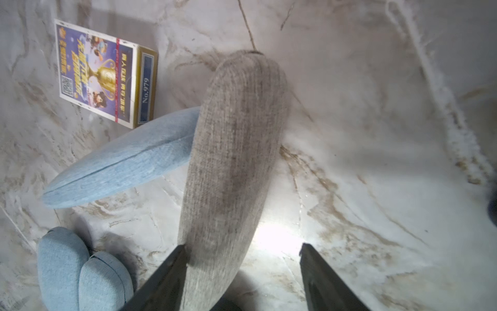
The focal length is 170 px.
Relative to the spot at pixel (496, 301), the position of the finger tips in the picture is higher.
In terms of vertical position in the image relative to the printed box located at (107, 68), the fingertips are further down.
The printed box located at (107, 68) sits 0.16 metres from the gripper's fingertips.
